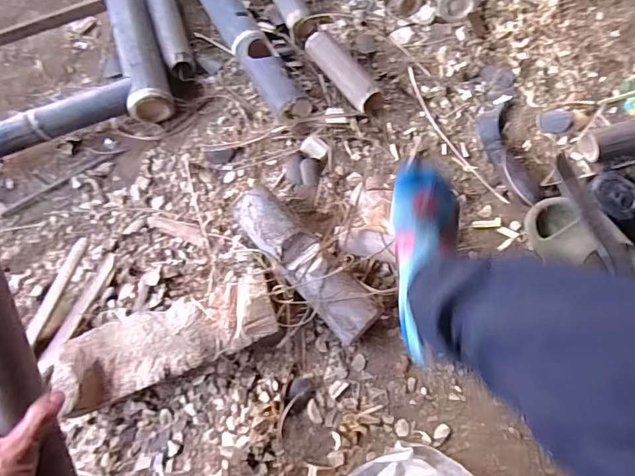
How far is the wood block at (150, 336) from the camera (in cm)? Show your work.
Endpoints: (51, 387), (269, 295)
Actual size ≈ 33.4 cm
Size in pixels = √((269 − 51)² + (387 − 295)²) = 237 px
Focal length ≈ 450 px
Distance from the camera = focal length × actual size / size in pixels = 450 × 33.4 / 237 = 63.4 cm
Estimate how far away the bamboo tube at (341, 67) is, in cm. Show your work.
Endpoints: (310, 35), (371, 103)
Actual size ≈ 17.3 cm
Size in pixels = √((371 − 310)² + (103 − 35)²) = 91 px
Distance from the camera = focal length × actual size / size in pixels = 450 × 17.3 / 91 = 85.5 cm
